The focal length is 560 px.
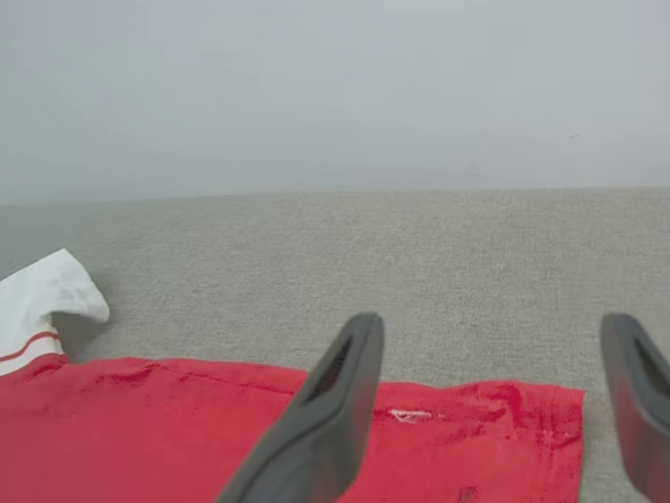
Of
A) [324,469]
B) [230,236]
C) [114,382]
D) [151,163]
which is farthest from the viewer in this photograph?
[151,163]

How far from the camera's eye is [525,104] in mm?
535

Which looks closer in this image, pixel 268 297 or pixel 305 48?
pixel 268 297

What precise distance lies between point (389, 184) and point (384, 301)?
13.31 inches

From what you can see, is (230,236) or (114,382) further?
(230,236)

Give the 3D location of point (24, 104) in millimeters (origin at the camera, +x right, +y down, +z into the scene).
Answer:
(-355, -170, 770)

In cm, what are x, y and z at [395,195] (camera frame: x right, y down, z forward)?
(5.0, -4.7, 46.5)

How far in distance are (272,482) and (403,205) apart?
380 mm

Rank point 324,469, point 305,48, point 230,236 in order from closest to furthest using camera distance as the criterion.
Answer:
point 324,469
point 230,236
point 305,48

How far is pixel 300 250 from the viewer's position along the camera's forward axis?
0.403 m

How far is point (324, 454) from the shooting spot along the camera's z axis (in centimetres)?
7.9

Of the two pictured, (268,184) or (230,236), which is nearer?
(230,236)

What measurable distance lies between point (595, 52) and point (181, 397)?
0.448m

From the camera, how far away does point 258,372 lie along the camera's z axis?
29.0 cm

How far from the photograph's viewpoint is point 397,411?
24.4 cm

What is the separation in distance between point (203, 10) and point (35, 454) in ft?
1.521

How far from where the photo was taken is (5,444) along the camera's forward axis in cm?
30.4

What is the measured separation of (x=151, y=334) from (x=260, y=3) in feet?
1.224

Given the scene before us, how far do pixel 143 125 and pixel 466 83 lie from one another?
0.382 metres

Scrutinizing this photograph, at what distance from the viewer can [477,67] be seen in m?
0.535

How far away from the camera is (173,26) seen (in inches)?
25.09

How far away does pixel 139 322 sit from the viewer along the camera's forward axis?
1.208ft

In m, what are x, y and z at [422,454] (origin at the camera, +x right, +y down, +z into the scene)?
(0.035, 0.085, 0.225)
